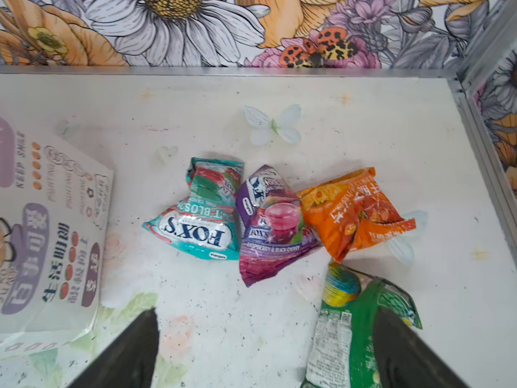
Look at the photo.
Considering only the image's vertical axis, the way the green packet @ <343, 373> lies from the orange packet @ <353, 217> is down.
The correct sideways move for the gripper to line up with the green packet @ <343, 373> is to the right.
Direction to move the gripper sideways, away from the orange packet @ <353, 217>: left.
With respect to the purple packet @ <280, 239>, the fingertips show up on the left side of the frame.
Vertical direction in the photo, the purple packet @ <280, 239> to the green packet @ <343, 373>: down.
